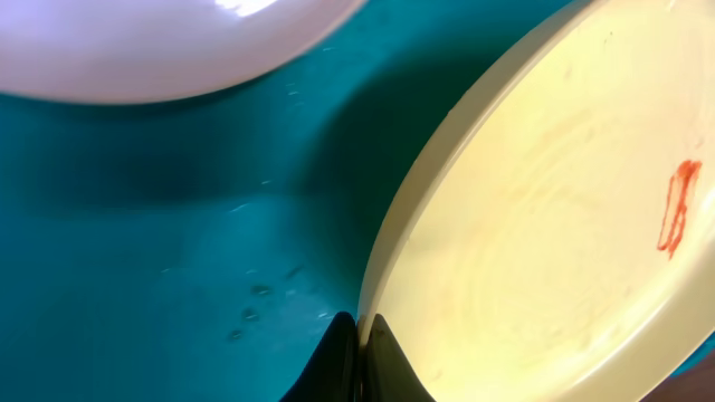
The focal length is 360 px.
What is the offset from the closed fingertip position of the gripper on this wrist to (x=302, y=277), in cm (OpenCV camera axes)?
(-2.1, -0.4, 4.6)

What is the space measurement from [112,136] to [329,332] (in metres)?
0.091

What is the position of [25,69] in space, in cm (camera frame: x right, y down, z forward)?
(-8.6, -3.4, 9.3)

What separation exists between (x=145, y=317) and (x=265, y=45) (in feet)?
0.334

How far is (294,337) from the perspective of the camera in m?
0.147

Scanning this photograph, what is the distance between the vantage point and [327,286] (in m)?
0.146

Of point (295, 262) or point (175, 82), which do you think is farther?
point (295, 262)

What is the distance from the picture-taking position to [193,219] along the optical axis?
0.124 meters

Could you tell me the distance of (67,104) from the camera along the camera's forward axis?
0.345ft

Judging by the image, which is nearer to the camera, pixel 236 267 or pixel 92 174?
pixel 92 174

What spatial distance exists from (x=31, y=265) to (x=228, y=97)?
0.081 m

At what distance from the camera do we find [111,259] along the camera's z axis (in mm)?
119

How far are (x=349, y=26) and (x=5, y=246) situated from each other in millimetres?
129

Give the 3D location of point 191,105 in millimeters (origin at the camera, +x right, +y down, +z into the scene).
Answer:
(-54, -31, 116)

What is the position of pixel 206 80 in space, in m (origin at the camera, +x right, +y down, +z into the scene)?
(-0.046, -0.036, 0.107)

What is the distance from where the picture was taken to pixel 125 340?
12.7 centimetres

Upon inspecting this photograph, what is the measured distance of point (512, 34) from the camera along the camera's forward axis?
143 millimetres

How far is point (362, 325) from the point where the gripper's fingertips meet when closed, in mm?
9

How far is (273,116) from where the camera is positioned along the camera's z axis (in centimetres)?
12.4

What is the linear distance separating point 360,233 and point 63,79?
10.4 centimetres

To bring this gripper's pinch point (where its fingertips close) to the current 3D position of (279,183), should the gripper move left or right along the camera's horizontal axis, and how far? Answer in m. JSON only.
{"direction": "left", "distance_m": 0.028}

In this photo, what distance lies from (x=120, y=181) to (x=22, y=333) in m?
0.059

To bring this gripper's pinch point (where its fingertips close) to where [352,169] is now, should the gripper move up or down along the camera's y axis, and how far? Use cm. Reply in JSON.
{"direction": "up", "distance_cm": 4.6}

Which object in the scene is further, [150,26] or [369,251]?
[369,251]

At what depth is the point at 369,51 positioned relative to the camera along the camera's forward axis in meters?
0.129
